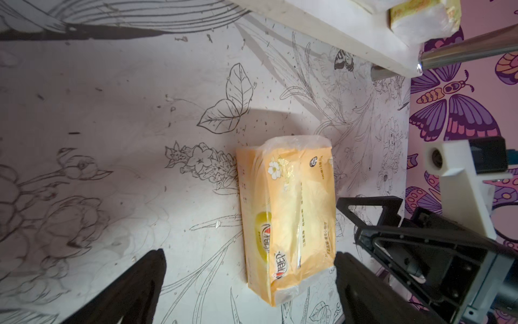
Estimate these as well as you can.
Q: remaining end effector advance to the pale yellow tissue pack seen at x=286, y=180?
A) 2.4in
B) 1.6in
A: A
Q: How much up-down offset separates the pale yellow tissue pack seen at x=286, y=180 from the TCP's approach line in the tool frame?
A: up by 0.3in
Q: What direction, left or right, puts the gripper in line with the pale yellow tissue pack seen at x=286, y=180?
A) right
B) left
A: A
